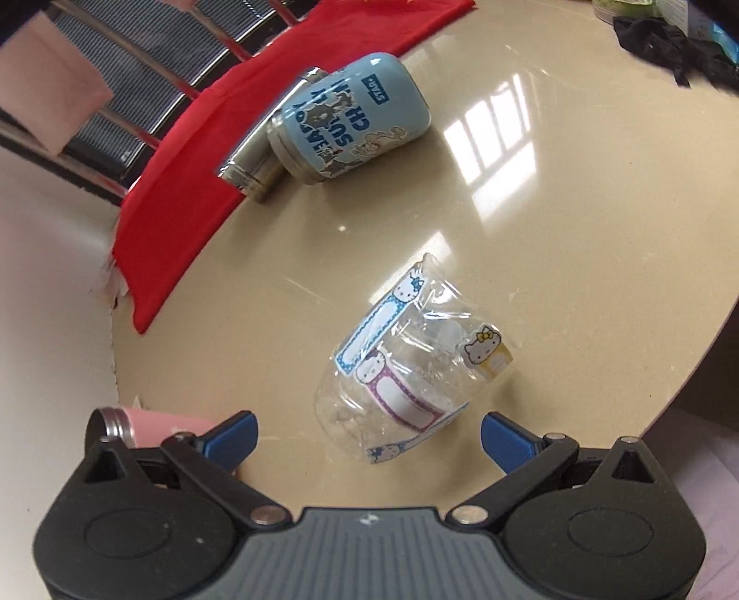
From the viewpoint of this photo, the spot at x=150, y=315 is 39.7 cm away.
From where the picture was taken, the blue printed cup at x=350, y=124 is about 21.4 cm away.
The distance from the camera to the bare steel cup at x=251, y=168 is 28.6 cm.
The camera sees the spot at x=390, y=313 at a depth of 13.3 cm.
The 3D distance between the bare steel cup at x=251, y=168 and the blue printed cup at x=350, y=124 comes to 12.3 cm.
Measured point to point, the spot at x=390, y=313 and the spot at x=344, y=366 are 3.0 cm apart.
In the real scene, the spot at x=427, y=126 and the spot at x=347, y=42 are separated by 29.4 cm, point to point.
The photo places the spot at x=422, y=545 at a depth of 4.8 cm.
